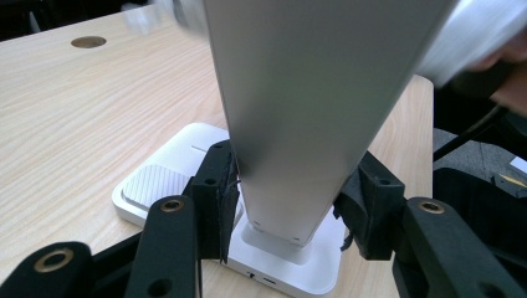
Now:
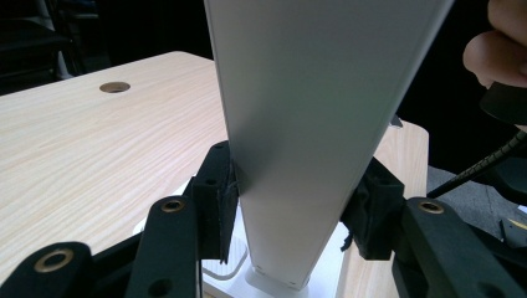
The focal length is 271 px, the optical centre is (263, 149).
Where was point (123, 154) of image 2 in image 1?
[101, 112]
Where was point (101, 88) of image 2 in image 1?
[73, 43]
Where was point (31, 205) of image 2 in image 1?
out of view
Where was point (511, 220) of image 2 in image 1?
[502, 175]
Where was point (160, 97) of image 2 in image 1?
[141, 51]
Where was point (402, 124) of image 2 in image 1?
hidden
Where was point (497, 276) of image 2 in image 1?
on the gripper
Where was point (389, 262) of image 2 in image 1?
hidden
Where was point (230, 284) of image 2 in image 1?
hidden
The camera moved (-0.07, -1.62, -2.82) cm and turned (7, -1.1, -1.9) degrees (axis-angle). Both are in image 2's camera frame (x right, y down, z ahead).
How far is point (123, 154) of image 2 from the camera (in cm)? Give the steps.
In image 1: (101, 112)
Lens distortion: small
With the camera's turn undone = (101, 112) rotated by (-7, 1.1, 1.9) degrees = (110, 140)
Shift in y = 140 - 154 = -14 px
Pixels from centre = 140 - 149 = -9 px
Depth = (focal length · move down - pixels from centre · move ahead) / shift = (271 · (-1.62) - (-9) · (-2.82)) / (-14) = (-439.02 - 25.38) / (-14) = -464.4 / (-14) = 33.2 cm
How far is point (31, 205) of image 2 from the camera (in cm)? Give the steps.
In image 1: out of view, so can't triangulate
Estimated depth ≈ 25.4 cm
